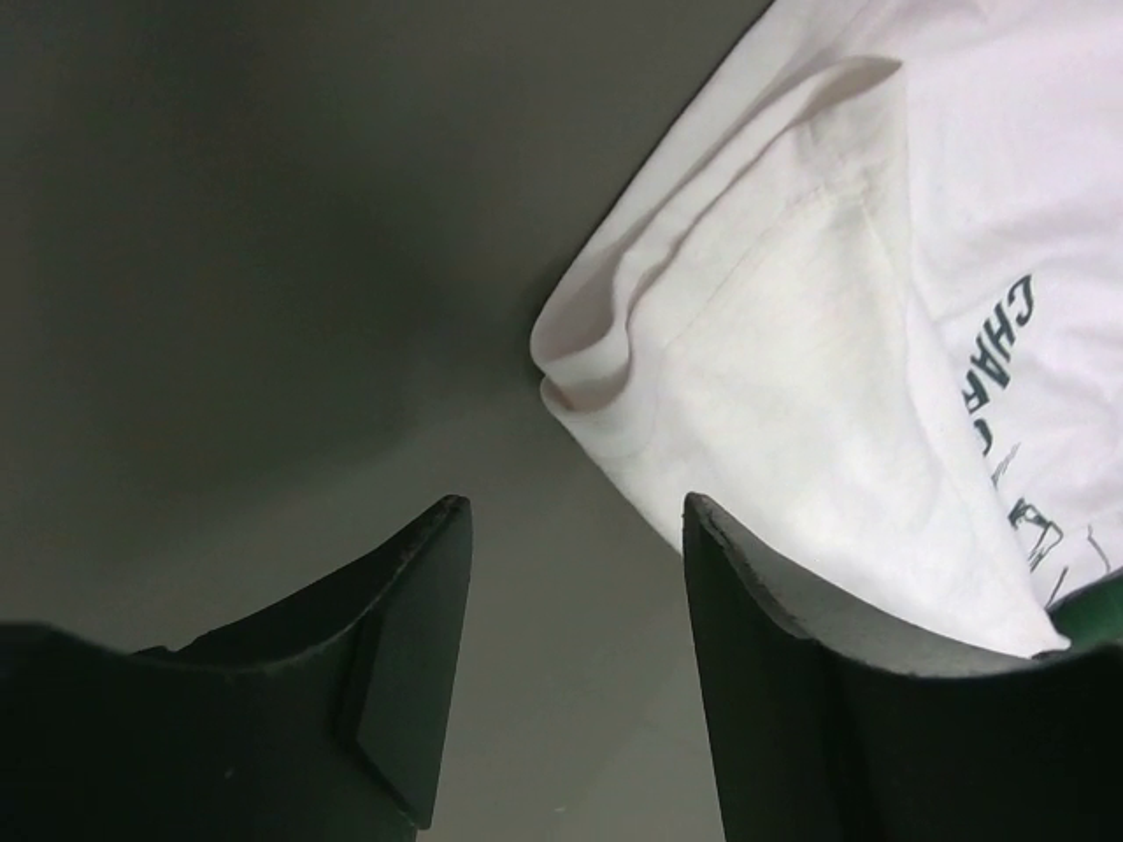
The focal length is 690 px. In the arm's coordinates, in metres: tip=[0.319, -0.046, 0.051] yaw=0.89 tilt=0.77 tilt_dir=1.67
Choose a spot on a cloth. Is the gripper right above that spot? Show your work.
Cloth: at (836, 323)
Where the gripper would land: (490, 451)
Error right in the picture ≈ 0.121 m
Error up in the picture ≈ 0.021 m
Picture right, in the arm's axes = (cos(yaw), sin(yaw)) = (cos(0.89), sin(0.89)) = (0.629, 0.777)
Picture up, in the arm's axes = (-sin(yaw), cos(yaw)) = (-0.777, 0.629)
Move = error right * picture right + error up * picture up = 0.121 * (0.629, 0.777) + 0.021 * (-0.777, 0.629) = (0.060, 0.107) m
New position = tip + move = (0.319, -0.046) + (0.060, 0.107) = (0.379, 0.061) m
Distance to move = sqrt(0.060^2 + 0.107^2) = 0.123 m
Lined up (within 0.02 m)? 0.123 >= 0.02, so no
